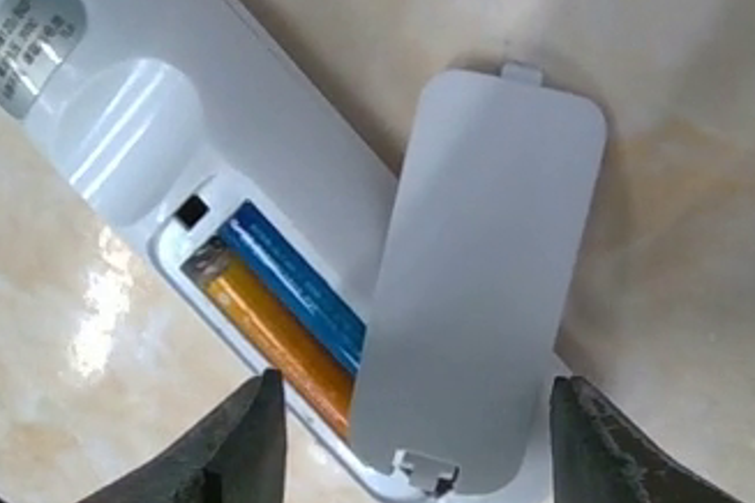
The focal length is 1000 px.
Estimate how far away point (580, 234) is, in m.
0.143
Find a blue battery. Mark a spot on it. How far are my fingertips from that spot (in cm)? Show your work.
Where the fingertips would meet: pixel (417, 396), depth: about 14.9 cm
Blue battery: pixel (250, 234), depth: about 15.2 cm
Forward = object depth - fingertip depth = 15.2 - 14.9 = 0.3 cm
Right of the fingertips: about -2.5 cm
Down from the fingertips: about -2.4 cm
Straight-line distance = sqrt(forward^2 + right^2 + down^2) = sqrt(0.3^2 + (-2.5)^2 + (-2.4)^2) = 3.5 cm
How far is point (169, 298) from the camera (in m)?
0.195
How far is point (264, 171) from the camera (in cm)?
14.9
